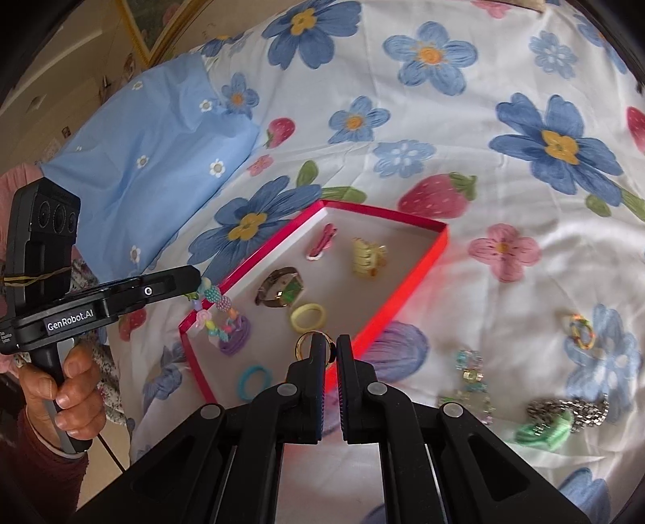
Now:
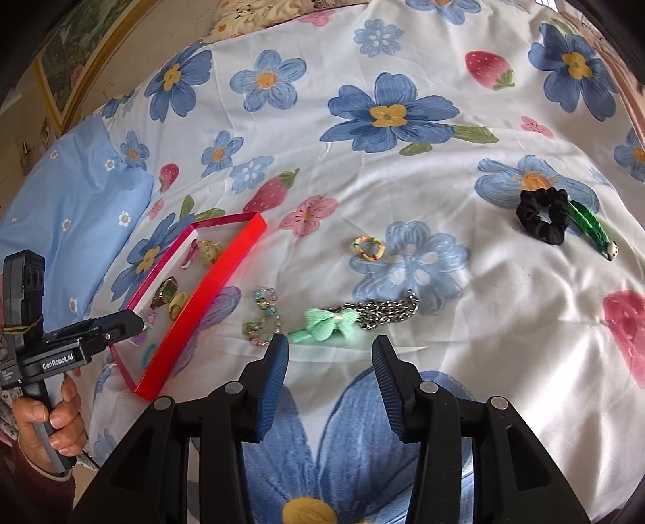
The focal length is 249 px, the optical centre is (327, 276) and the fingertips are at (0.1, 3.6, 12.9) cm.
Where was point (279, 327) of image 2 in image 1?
[490, 413]
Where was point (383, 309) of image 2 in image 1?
[585, 412]
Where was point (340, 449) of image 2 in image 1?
out of view
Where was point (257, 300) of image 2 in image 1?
[466, 369]
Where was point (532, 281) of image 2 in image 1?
out of view
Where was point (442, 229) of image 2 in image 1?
[630, 328]
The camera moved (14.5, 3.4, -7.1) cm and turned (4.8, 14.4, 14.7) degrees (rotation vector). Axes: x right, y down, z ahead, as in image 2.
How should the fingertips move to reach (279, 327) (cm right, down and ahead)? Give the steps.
In image 1: (490, 413)
Lens distortion: too large to triangulate
Depth ~ 21.6 cm
Right of the camera ~ -4.3 cm
Down from the camera ~ 4.6 cm
From the fingertips = (right, down, depth) - fingertips = (-4.3, 4.6, 21.6) - (0.1, 3.6, 12.9) = (-4.4, 1.0, 8.7) cm
Between the fingers? no
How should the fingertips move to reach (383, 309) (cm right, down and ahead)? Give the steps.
In image 1: (585, 412)
Lens distortion: too large to triangulate
Depth ~ 19.6 cm
Right of the camera = (x - centre x) * depth / focal length = (383 - 327) * 19.6 / 249 = 4.4 cm
Down from the camera = (y - centre y) * depth / focal length = (309 - 276) * 19.6 / 249 = 2.6 cm
From the fingertips = (right, down, depth) - fingertips = (4.4, 2.6, 19.6) - (0.1, 3.6, 12.9) = (4.3, -1.0, 6.7) cm
Between the fingers? no
